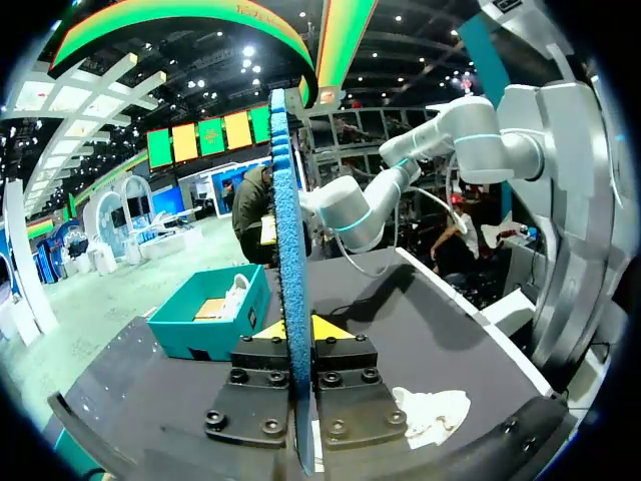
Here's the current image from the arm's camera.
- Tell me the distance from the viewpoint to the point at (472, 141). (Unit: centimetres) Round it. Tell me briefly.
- Depth: 29 centimetres.
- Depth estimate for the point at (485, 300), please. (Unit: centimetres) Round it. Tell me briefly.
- Roughly 126 centimetres.
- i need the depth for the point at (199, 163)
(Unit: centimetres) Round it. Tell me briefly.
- Estimated at 645 centimetres.
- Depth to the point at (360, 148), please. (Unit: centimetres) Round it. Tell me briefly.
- That's 225 centimetres.
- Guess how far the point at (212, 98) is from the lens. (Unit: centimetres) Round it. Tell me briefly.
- 527 centimetres from the camera.
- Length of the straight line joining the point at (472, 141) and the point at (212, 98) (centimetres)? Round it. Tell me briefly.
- About 762 centimetres, straight-line.
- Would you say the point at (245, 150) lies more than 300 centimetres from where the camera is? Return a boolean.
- True
